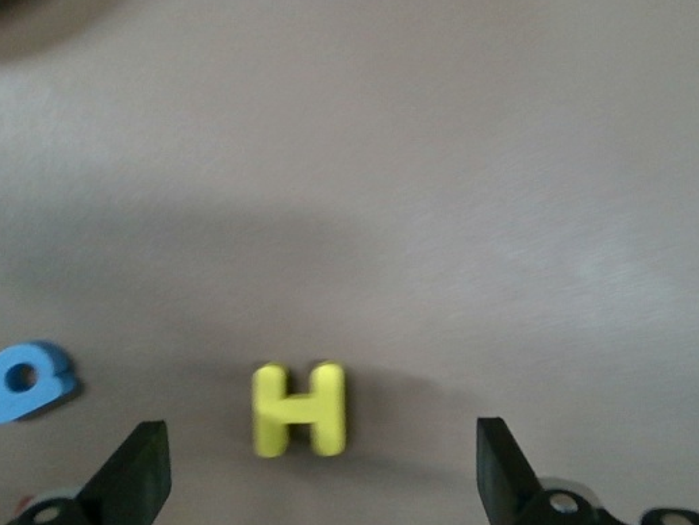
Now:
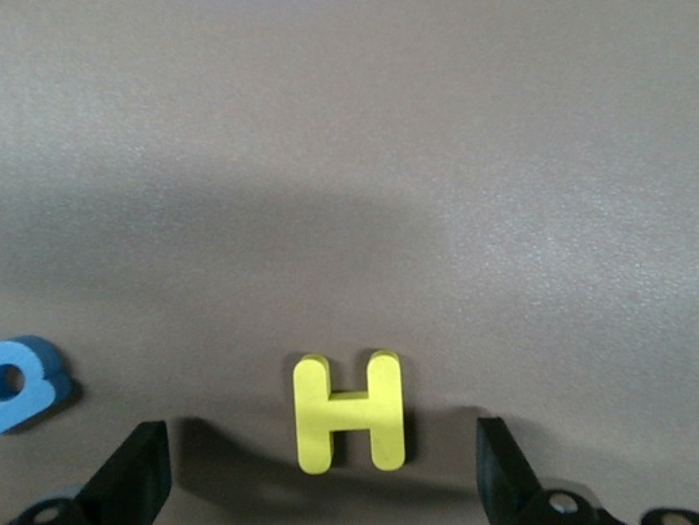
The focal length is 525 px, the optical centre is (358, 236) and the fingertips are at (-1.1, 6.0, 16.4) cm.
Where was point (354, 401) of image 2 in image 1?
[304, 400]
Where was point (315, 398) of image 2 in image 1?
[271, 397]
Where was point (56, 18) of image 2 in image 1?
[77, 82]
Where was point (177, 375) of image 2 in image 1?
[162, 375]
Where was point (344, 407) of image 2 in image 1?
[294, 405]
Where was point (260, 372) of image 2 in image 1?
[229, 375]
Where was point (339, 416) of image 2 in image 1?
[290, 412]
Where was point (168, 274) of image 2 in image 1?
[159, 290]
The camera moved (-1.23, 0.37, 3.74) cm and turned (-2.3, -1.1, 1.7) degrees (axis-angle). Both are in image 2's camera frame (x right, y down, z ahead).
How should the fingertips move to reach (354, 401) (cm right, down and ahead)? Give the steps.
In image 1: (304, 400)
Lens distortion: small
Corrected for the turn = (304, 400) rotated by (2.3, 1.1, -1.7) degrees = (319, 378)
Parallax in x = 319 − 354 = -35 px
Pixels from centre = 319 − 358 = -39 px
Depth = (focal length × move right − pixels from centre × move ahead) / parallax = (525 × (-1.23) − (-39) × 3.74) / (-35) = (-645.75 − (-145.86)) / (-35) = -499.89 / (-35) = 14.3 cm
Right of the camera = (x − centre x) × depth / focal length = (354 − 358) × 14.3 / 525 = -0.1 cm
Down from the camera = (y − centre y) × depth / focal length = (401 − 236) × 14.3 / 525 = 4.5 cm
Offset = (right, down, depth) − fingertips = (-0.1, 4.5, 14.3) − (-1.1, 6.0, 16.4) = (1.0, -1.5, -2.1) cm
Between the fingers? maybe
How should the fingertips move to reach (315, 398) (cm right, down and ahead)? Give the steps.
In image 1: (271, 397)
Lens distortion: small
Corrected for the turn = (271, 397) rotated by (2.3, 1.1, -1.7) degrees = (287, 376)
Parallax in x = 287 − 315 = -28 px
Pixels from centre = 287 − 358 = -71 px
Depth = (focal length × move right − pixels from centre × move ahead) / parallax = (525 × (-1.23) − (-71) × 3.74) / (-28) = (-645.75 − (-265.54)) / (-28) = -380.21 / (-28) = 13.6 cm
Right of the camera = (x − centre x) × depth / focal length = (315 − 358) × 13.6 / 525 = -1.1 cm
Down from the camera = (y − centre y) × depth / focal length = (398 − 236) × 13.6 / 525 = 4.2 cm
Offset = (right, down, depth) − fingertips = (-1.1, 4.2, 13.6) − (-1.1, 6.0, 16.4) = (0.0, -1.8, -2.8) cm
Between the fingers? no
